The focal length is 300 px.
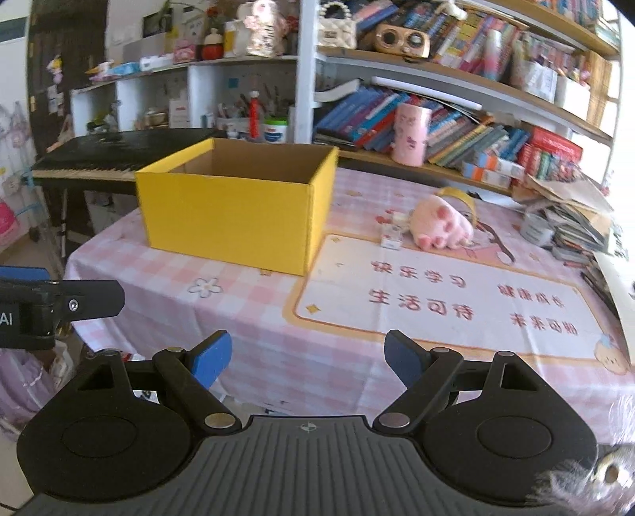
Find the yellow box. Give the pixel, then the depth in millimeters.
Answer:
[233,222], 338 millimeters

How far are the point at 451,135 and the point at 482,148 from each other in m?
0.10

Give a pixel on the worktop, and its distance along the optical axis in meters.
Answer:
[264, 291], 0.336 meters

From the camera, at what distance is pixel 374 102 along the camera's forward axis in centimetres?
71.9

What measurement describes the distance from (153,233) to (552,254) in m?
0.74

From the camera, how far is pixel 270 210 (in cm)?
31.9

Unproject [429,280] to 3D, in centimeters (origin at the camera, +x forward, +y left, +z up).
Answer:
(37.3, -16.3, -2.2)

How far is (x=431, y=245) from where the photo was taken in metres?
0.45

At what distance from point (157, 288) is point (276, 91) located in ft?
2.86

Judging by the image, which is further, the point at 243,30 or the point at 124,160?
the point at 124,160

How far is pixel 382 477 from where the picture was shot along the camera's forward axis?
0.132 feet

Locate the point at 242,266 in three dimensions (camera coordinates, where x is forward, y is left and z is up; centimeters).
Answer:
(37.2, 8.2, -0.3)

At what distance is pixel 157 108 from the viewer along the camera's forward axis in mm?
1025

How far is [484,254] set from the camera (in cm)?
44.5

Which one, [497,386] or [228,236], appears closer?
[497,386]

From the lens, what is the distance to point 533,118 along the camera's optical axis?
27.05 inches

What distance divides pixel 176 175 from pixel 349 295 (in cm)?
24.9

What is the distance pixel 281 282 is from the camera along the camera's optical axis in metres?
0.35

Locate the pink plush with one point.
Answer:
[443, 222]

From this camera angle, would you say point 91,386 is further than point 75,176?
No
